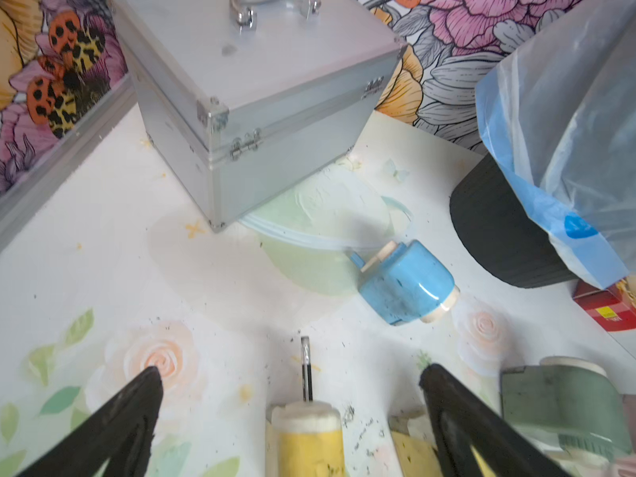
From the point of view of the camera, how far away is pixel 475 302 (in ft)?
1.25

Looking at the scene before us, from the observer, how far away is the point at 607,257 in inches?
11.58

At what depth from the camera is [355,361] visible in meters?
0.30

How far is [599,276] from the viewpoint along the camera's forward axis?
318mm

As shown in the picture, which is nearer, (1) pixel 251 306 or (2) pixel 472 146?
(1) pixel 251 306

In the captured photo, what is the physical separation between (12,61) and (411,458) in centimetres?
54.1

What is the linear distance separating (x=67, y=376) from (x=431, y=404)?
11.13 inches

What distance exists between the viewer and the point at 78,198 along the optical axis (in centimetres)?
27.6

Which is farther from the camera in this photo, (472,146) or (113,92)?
(472,146)

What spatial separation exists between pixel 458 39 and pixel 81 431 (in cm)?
54.1

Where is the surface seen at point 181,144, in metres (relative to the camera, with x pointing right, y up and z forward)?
(-0.129, 0.083, 0.241)

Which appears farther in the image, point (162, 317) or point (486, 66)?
point (486, 66)

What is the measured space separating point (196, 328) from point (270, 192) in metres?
0.17

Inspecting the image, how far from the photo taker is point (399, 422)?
0.861 ft

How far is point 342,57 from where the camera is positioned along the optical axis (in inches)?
9.98

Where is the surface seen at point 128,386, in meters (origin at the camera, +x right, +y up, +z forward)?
(-0.058, -0.042, 0.078)

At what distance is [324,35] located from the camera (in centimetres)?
26.3
